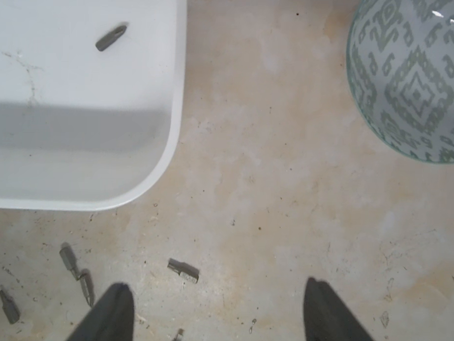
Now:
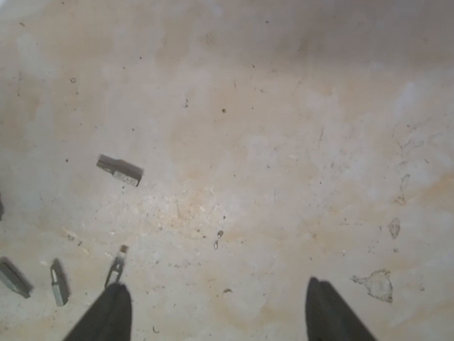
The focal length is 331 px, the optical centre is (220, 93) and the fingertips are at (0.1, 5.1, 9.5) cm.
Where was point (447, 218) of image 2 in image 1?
[423, 312]
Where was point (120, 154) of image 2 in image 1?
[184, 258]
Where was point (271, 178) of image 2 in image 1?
[293, 278]
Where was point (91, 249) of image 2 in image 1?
[156, 331]
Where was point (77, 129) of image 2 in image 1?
[155, 239]
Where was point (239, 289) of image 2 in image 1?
out of view
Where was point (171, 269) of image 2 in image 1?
out of view
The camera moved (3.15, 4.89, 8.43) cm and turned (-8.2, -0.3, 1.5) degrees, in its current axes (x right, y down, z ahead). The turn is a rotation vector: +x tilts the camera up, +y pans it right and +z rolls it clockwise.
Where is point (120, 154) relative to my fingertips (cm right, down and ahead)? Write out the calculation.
In image 1: (184, 258)
Lens distortion: small
With the camera's turn undone = (184, 258) rotated by (8.2, 0.3, -1.5) degrees = (191, 203)
Disparity in x = 191 - 120 = 71 px
Pixels from centre = 191 - 220 = -29 px
Depth = (focal length * move right - pixels from centre * move ahead) / disparity = (331 * 3.15 - (-29) * 8.43) / 71 = (1042.65 - (-244.47)) / 71 = 1287.12 / 71 = 18.1 cm
Right of the camera ≈ -5.4 cm
Down from the camera ≈ 3.1 cm
From the fingertips = (right, down, depth) - fingertips = (-5.4, 3.1, 18.1) - (0.1, 5.1, 9.5) = (-5.5, -2.0, 8.6) cm
Between the fingers? no
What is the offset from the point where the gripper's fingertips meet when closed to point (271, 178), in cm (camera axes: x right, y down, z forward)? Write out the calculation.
In image 1: (293, 278)
Lens distortion: small, but non-square pixels can throw off triangulation
Estimated depth ≈ 18.5 cm
Right of the camera ≈ 2.8 cm
Down from the camera ≈ 4.4 cm
From the fingertips = (right, down, depth) - fingertips = (2.8, 4.4, 18.5) - (0.1, 5.1, 9.5) = (2.7, -0.7, 9.0) cm
Between the fingers? no
